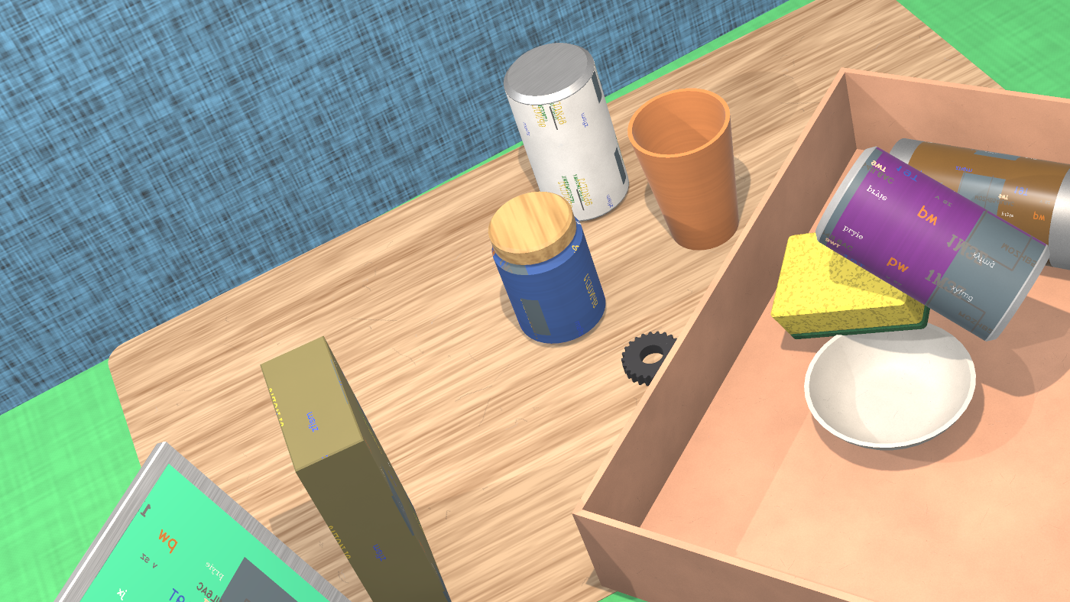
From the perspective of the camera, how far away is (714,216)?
1108mm

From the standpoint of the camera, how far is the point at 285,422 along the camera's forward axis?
0.88 meters

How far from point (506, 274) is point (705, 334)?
0.15 metres

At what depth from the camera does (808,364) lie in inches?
40.65

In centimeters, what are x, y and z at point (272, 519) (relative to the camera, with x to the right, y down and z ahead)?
(-17.5, 14.6, 106.4)

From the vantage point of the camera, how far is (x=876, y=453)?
971 millimetres

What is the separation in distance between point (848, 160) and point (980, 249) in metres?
0.26

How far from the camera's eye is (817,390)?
0.99 meters

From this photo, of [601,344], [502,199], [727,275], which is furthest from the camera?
[502,199]

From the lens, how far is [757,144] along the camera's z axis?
47.05 inches

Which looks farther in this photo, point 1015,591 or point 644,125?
point 644,125

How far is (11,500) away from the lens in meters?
1.14

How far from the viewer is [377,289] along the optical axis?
3.914ft

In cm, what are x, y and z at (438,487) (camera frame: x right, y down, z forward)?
(-6.3, 12.2, 104.6)

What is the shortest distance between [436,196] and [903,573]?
50.5cm

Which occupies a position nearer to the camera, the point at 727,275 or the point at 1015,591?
the point at 1015,591

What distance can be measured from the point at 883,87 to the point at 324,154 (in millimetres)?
574
